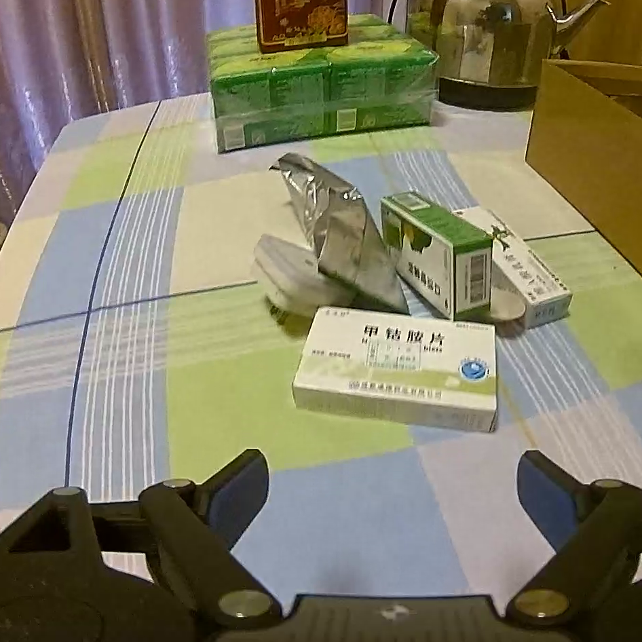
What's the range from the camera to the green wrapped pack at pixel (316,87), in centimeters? 49.2 centimeters.
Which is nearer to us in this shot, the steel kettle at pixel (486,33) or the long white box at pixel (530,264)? The long white box.
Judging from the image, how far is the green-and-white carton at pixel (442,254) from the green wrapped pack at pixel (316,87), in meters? 0.307 meters.
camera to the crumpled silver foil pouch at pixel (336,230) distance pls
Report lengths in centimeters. 32.8 centimeters.
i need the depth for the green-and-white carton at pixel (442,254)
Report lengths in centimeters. 30.9 centimeters.
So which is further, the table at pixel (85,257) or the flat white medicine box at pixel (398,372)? The table.
